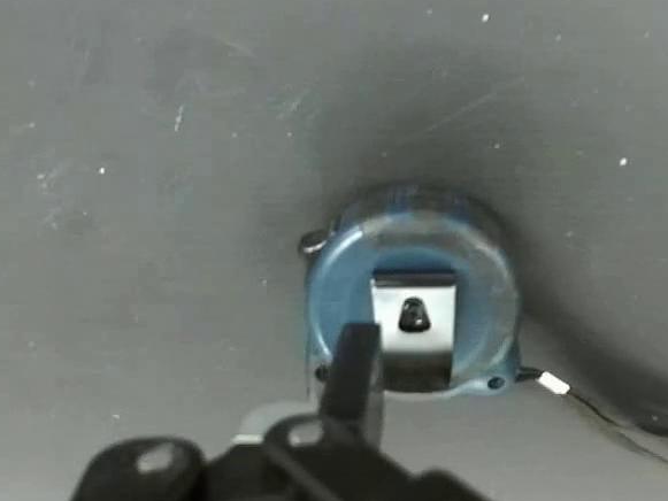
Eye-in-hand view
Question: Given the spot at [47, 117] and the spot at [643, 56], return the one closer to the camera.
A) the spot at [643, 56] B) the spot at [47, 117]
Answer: A

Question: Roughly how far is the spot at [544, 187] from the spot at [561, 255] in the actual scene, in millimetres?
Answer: 22 mm.

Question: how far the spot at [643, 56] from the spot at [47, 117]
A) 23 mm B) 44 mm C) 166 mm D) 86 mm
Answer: C

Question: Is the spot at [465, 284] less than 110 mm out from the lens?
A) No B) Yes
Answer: A

